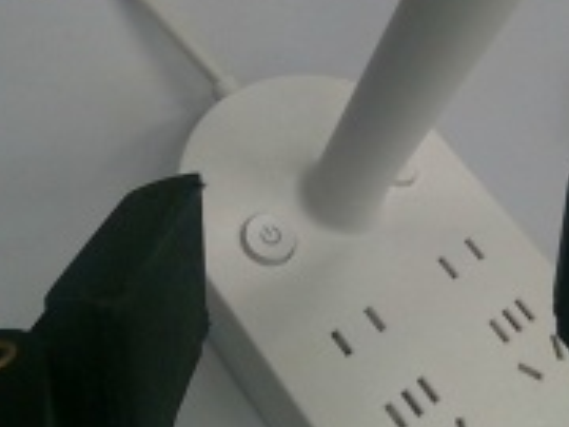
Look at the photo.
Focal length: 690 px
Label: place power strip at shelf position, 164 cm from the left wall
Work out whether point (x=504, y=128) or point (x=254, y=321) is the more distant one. point (x=504, y=128)
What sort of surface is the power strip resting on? A plain, pale, smooth surface
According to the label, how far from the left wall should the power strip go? 164 cm
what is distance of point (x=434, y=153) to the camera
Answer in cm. 23.1 cm
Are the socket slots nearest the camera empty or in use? Empty
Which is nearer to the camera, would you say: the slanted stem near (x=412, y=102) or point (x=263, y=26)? the slanted stem near (x=412, y=102)
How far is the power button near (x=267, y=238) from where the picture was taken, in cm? 19.8 cm
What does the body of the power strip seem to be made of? It seems to be made of hard, smooth plastic.
